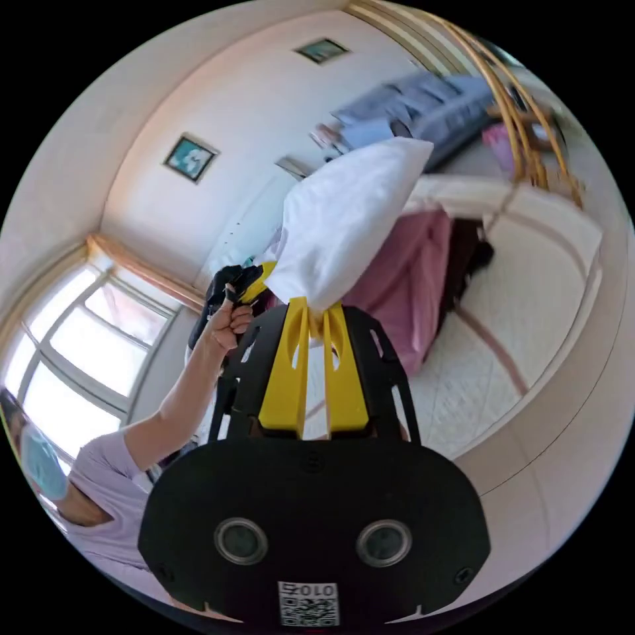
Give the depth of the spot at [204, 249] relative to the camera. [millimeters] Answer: approx. 1656mm
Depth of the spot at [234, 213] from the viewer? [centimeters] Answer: approx. 150.7cm
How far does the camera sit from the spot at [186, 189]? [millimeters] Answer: approx. 1242mm
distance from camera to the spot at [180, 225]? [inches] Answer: approx. 56.8in
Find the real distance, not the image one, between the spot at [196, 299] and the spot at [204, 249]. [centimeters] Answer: approx. 52.9cm
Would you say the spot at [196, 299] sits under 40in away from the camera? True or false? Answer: false
